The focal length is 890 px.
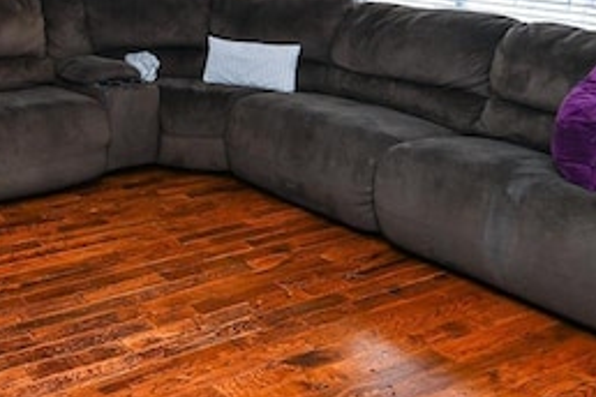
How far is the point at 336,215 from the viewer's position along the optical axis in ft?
13.4

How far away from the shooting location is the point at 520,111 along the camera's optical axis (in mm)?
3977

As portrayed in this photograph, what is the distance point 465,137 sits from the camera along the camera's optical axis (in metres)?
3.99

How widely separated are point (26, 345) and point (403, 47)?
2.44m

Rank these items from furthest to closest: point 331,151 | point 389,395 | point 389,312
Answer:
point 331,151 > point 389,312 > point 389,395

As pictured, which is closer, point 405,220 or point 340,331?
point 340,331

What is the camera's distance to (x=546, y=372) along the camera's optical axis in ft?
9.83

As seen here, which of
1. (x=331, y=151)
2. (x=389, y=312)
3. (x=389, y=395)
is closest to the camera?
(x=389, y=395)

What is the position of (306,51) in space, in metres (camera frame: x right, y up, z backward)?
(0.04, 0.81, -4.95)

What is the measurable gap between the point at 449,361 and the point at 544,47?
5.11 feet

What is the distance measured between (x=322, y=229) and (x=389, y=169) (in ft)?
1.60

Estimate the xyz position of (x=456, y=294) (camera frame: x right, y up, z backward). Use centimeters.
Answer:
(57, -34, -352)

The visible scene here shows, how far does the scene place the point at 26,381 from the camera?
267cm

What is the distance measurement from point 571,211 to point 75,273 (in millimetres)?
1806

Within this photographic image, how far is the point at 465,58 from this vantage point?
4228mm

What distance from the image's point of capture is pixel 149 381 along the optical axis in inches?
108

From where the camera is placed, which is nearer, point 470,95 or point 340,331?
point 340,331

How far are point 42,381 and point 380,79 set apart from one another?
2.54 meters

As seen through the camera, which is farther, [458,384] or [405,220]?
[405,220]

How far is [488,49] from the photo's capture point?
13.7 ft

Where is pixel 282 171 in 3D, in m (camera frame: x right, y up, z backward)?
(-0.08, 0.13, -4.32)

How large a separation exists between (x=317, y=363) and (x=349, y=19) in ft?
7.96

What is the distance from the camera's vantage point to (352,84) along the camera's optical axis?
4756mm
